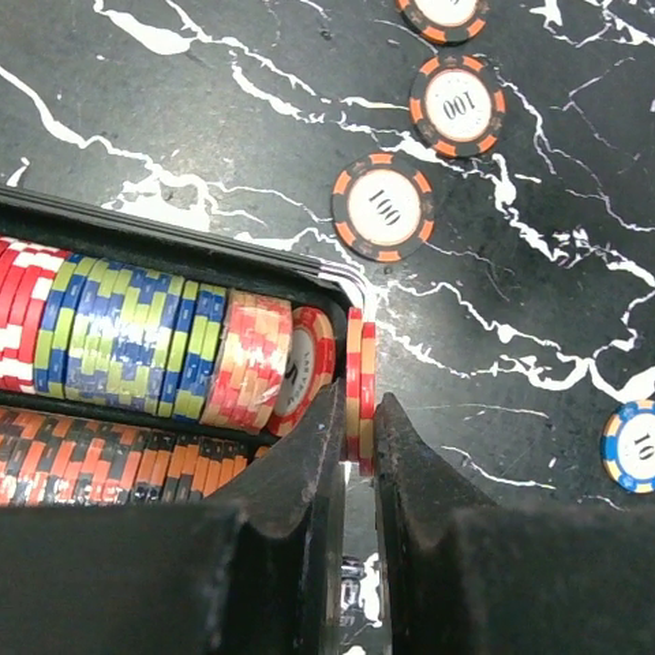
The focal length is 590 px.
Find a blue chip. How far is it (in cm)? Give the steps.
Pixel: (642, 442)
Edges: (642, 401), (642, 493)
Size in pixels = 493 − 401 = 92 px
Actual size ≈ 3.9 cm
Distance = focal length × actual size ÷ size in pixels = 590 × 3.9 ÷ 92 = 25.0 cm
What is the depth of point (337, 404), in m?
0.131
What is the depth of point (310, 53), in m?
0.213
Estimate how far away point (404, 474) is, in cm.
9.0
